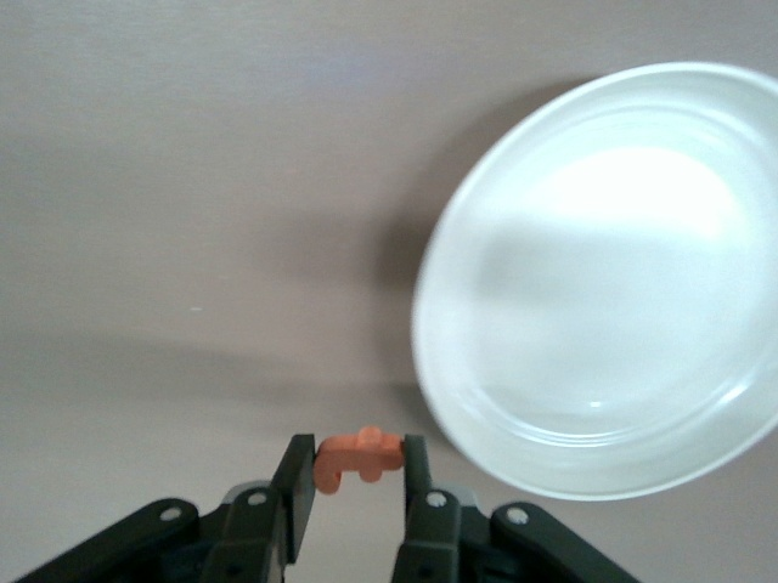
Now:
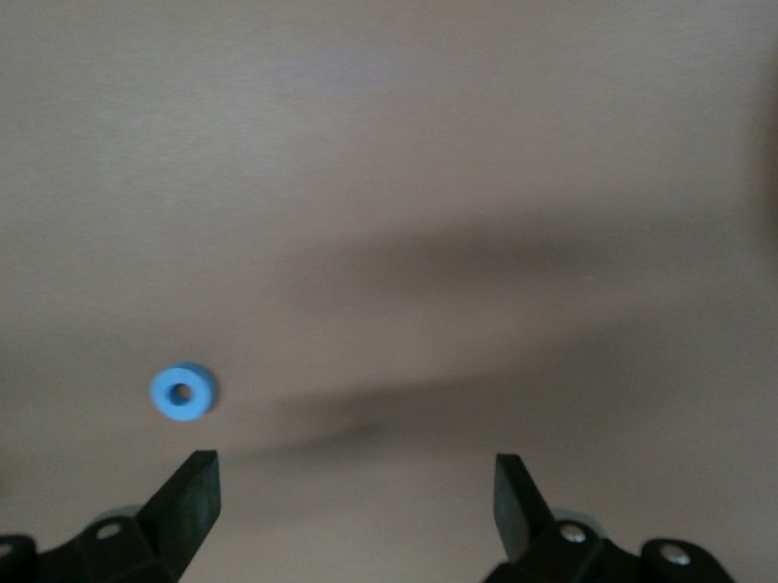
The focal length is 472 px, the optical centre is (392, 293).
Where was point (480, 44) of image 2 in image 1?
[133, 51]
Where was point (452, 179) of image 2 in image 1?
[81, 173]
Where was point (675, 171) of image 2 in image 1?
[303, 242]
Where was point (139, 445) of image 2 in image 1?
out of view
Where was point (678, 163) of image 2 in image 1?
[308, 236]
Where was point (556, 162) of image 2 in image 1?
[190, 193]
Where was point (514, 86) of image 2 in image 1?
[161, 106]
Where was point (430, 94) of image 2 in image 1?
[70, 80]
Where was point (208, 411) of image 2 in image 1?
out of view
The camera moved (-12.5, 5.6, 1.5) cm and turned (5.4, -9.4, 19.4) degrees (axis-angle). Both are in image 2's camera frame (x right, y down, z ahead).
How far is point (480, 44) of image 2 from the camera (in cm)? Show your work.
Same point in image 1: (133, 51)
Lens distortion: small
Without the rotation = (133, 51) rotated by (-5.4, 9.4, -19.4) degrees = (182, 196)
Shift in x = 182 − 480 = -298 px
Pixels from centre = 182 − 392 = -210 px
Depth = (focal length × move right − pixels from centre × move ahead) ÷ shift = (472 × (-12.5) − (-210) × 1.5) ÷ (-298) = (-5900 − (-315)) ÷ (-298) = -5585 ÷ (-298) = 18.7 cm
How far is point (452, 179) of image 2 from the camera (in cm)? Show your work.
Same point in image 1: (81, 173)
Lens distortion: small
Without the rotation = (81, 173) rotated by (-5.4, 9.4, -19.4) degrees = (171, 314)
Shift in x = 171 − 452 = -281 px
Pixels from centre = 171 − 392 = -221 px
Depth = (focal length × move right − pixels from centre × move ahead) ÷ shift = (472 × (-12.5) − (-221) × 1.5) ÷ (-281) = (-5900 − (-331.5)) ÷ (-281) = -5568.5 ÷ (-281) = 19.8 cm
